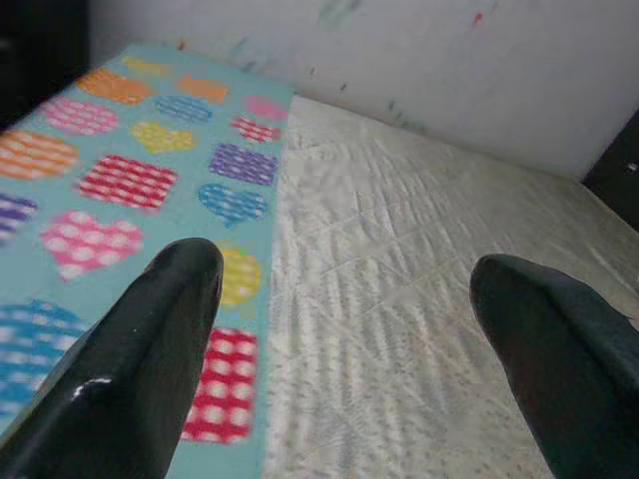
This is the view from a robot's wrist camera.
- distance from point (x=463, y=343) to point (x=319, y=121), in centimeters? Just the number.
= 79.2
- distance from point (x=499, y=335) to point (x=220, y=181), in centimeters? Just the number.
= 73.7
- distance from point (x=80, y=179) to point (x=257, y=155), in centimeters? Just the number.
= 36.4
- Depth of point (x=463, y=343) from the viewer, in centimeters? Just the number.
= 63.4
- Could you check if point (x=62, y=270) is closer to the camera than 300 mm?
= nope
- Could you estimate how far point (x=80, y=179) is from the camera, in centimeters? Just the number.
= 65.0
